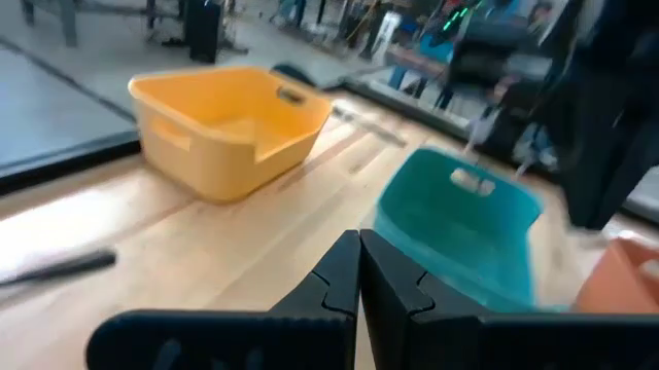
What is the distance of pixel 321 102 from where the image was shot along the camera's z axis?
16.79 inches

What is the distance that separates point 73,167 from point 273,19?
4.72 m

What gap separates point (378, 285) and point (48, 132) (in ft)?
7.49

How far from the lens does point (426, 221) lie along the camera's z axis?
39.8 cm

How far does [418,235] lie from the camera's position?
0.37 meters

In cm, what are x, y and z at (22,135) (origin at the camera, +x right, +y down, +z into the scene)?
(-156.4, -26.8, 166.9)

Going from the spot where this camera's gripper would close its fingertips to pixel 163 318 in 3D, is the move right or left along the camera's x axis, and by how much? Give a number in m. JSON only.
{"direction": "left", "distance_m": 0.027}

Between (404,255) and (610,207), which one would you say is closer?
(404,255)

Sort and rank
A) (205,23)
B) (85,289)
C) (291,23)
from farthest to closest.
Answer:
(291,23)
(205,23)
(85,289)

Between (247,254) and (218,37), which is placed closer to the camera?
(247,254)

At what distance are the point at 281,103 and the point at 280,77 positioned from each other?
0.03 meters

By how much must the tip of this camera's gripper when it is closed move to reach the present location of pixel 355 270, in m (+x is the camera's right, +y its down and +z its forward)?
(-0.005, -0.001, -0.035)

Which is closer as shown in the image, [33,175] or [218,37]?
[33,175]

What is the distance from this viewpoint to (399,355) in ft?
0.22

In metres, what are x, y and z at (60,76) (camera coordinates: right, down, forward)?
(-1.880, -0.774, 2.285)

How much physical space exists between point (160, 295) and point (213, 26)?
341.6 cm

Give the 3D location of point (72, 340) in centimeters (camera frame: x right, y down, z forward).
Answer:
(-14.7, 8.7, 18.7)

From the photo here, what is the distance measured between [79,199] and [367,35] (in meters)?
4.50

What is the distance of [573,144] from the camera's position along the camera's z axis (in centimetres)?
17.6

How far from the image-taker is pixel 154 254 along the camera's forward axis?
0.25 meters

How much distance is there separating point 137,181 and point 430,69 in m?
1.65

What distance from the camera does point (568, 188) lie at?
0.17m

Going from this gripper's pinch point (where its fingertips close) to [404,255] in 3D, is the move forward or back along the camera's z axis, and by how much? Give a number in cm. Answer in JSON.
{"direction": "back", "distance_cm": 2.5}

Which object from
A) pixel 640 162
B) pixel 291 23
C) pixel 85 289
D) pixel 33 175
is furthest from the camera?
pixel 291 23

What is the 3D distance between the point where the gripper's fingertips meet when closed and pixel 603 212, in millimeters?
132

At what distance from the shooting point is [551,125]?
0.19m

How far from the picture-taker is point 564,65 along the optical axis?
17.0 cm
